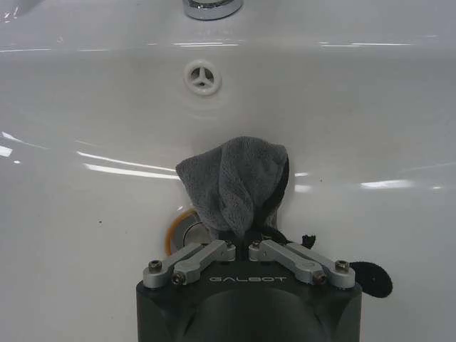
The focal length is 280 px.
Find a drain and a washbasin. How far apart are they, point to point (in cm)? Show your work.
Drain: pixel (201, 78), depth ~ 21.4 cm
Washbasin: pixel (347, 83), depth ~ 19.6 cm
Difference across the image ~ 10.5 cm
Depth difference = 21.4 - 19.6 = 1.8 cm
Straight-line distance = sqrt(difference across the image**2 + depth difference**2) = sqrt(10.5**2 + 1.8**2) = 10.7 cm
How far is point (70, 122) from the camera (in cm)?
25.8
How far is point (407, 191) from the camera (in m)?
0.229
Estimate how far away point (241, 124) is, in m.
0.234
